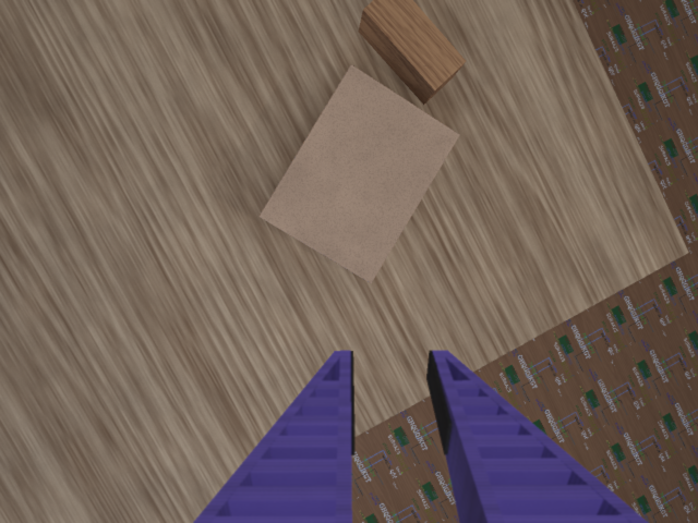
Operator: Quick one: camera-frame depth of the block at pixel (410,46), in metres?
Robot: 0.368 m
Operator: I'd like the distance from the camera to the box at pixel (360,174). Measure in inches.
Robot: 14.5 in
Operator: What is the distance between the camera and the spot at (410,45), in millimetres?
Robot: 368 mm
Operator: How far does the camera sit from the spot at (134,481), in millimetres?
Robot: 392 mm
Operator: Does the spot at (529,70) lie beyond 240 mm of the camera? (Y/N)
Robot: Y
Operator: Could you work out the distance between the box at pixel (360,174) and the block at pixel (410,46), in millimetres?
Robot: 119 mm
